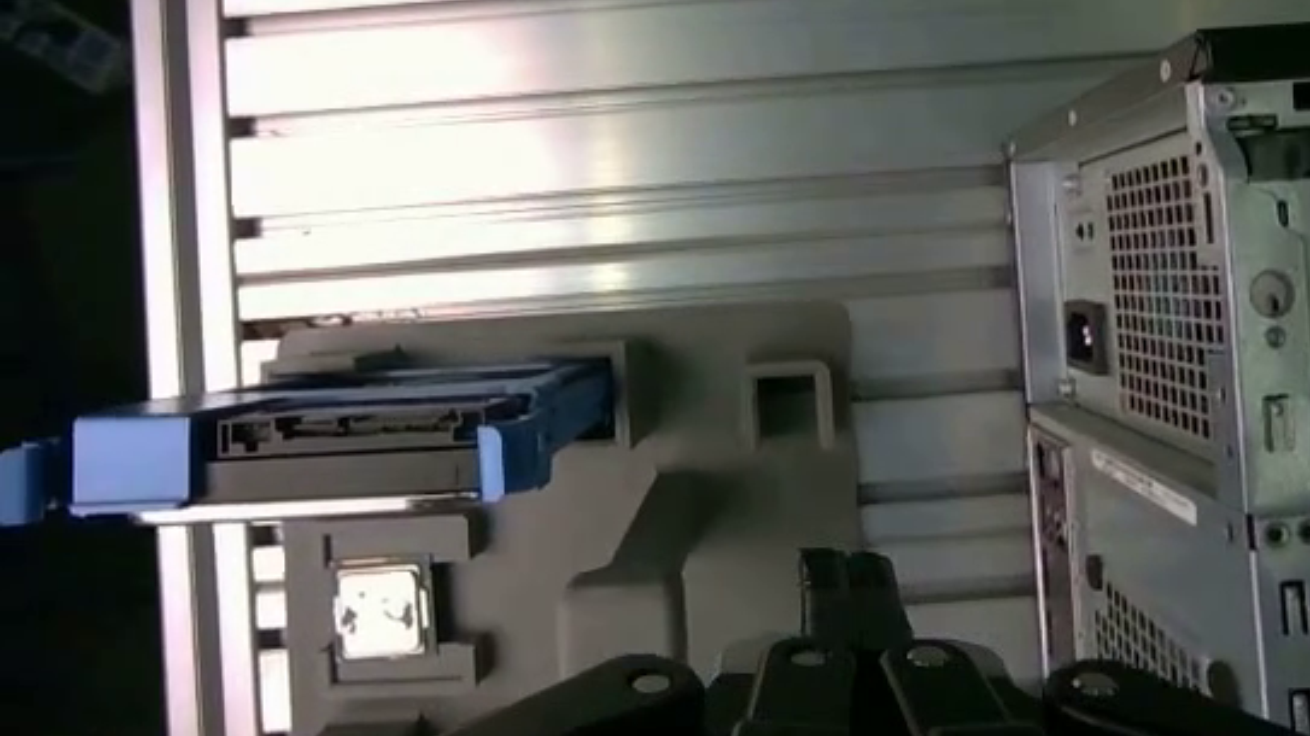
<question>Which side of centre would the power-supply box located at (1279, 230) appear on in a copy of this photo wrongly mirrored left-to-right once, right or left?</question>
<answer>left</answer>
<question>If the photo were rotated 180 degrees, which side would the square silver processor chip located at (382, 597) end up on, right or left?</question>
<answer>right</answer>
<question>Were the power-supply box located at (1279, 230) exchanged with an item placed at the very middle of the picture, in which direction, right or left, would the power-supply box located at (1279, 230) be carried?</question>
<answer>left</answer>
